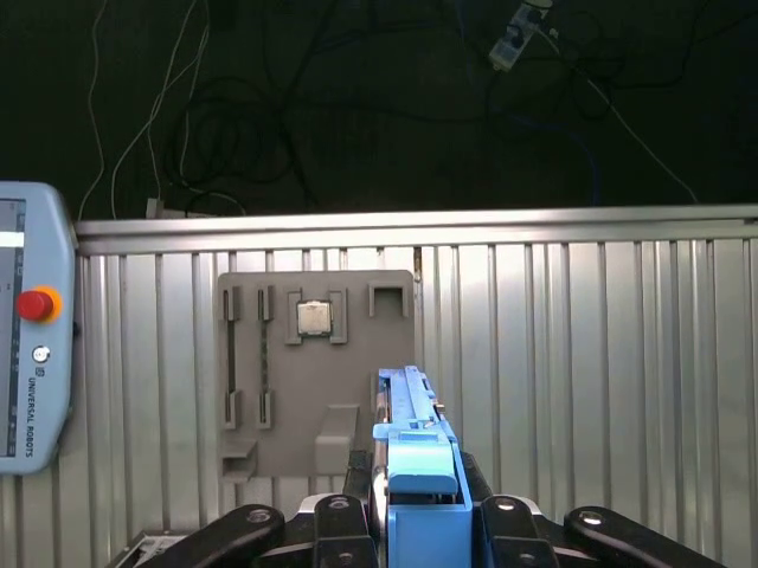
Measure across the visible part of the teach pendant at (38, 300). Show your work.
True size ≈ 29.1 cm
Endpoints: (38, 182), (38, 470)
Apparent size = 470 − 182 = 288 px
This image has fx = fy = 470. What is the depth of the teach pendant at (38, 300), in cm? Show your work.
Depth = focal length × true size / apparent size = 470 × 29.1 / 288 = 47.5 cm
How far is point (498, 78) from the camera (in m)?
1.342
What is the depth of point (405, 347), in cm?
49.8
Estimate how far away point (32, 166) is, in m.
1.341
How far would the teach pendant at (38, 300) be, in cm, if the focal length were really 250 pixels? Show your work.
Depth = focal length × true size / apparent size = 250 × 29.1 / 288 = 25.3 cm
